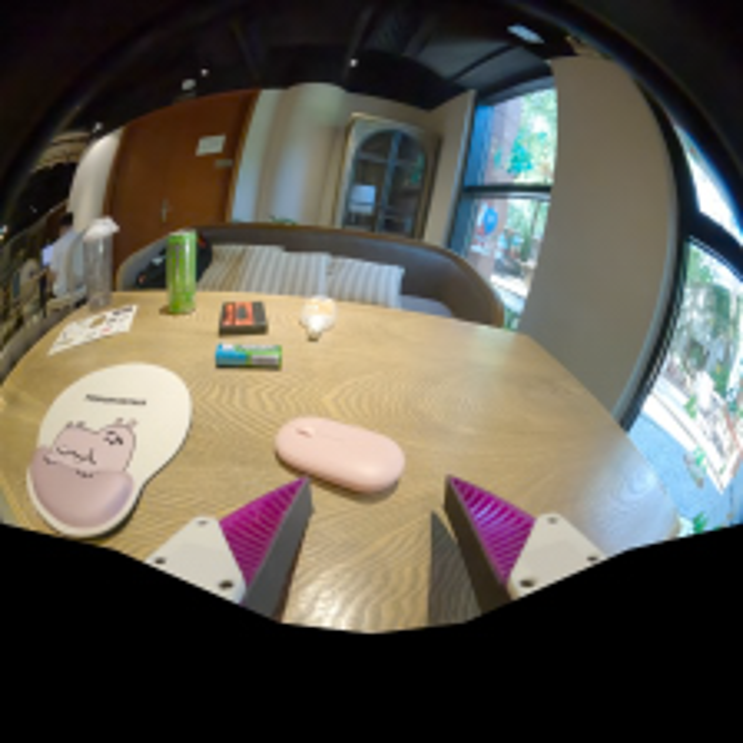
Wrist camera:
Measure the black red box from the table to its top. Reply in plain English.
The black red box stands 0.018 m high.

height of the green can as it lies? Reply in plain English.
As it sits, the green can is 0.146 m tall.

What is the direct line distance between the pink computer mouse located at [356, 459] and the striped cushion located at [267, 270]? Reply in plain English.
In the real scene, the pink computer mouse located at [356, 459] and the striped cushion located at [267, 270] are separated by 1.182 m, point to point.

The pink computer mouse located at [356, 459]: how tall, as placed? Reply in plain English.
The pink computer mouse located at [356, 459] stands 0.020 m high.

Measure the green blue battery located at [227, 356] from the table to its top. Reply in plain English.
The green blue battery located at [227, 356] rises 0.022 m from the table.

